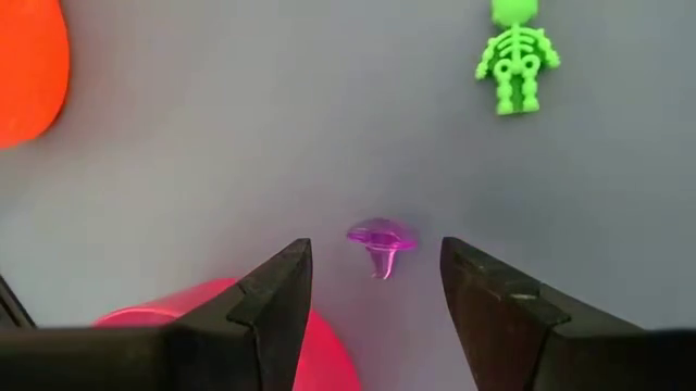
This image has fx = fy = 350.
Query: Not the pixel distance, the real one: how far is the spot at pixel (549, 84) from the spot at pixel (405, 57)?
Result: 0.043 meters
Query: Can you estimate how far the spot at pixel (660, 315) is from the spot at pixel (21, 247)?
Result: 0.310 meters
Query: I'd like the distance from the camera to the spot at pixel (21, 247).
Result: 0.212 meters
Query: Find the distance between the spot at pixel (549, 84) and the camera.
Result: 0.101 meters
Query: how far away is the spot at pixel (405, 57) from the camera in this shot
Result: 0.113 meters
